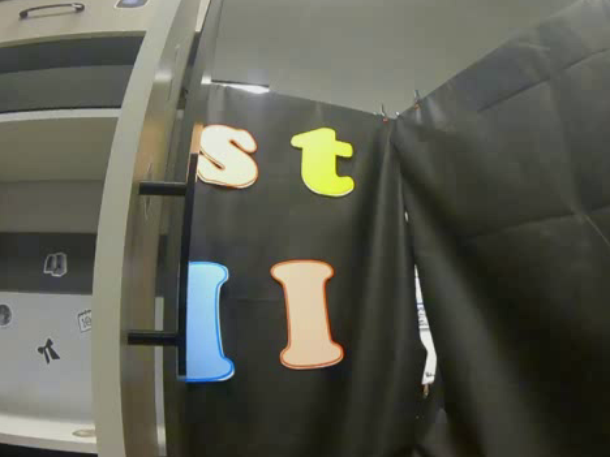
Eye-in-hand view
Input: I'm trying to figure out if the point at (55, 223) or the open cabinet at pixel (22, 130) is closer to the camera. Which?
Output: the open cabinet at pixel (22, 130)
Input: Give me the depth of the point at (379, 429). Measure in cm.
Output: 94.9 centimeters
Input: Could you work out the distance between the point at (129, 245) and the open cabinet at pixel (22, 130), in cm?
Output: 43.3 centimeters
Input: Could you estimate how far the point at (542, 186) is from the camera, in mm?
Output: 783 millimeters
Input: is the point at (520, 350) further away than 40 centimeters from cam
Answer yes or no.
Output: yes
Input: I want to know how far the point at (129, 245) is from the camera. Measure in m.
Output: 0.224 meters
